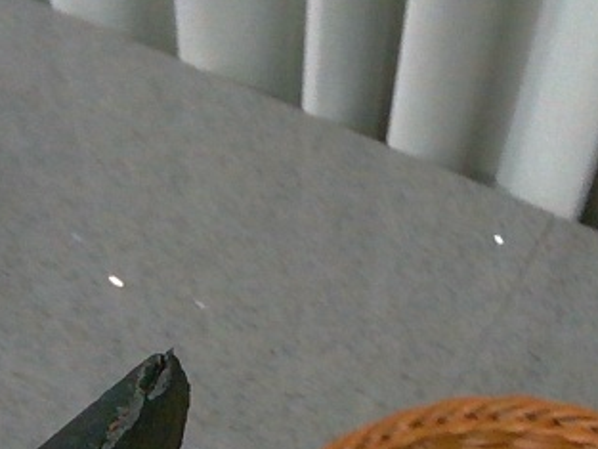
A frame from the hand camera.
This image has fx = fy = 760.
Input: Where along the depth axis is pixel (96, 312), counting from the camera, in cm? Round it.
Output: 45 centimeters.
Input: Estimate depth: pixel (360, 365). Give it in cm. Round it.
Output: 42 centimeters.
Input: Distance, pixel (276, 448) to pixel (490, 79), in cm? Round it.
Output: 29 centimeters.
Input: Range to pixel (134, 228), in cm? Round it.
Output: 50 centimeters.
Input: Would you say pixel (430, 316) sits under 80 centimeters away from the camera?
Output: Yes.
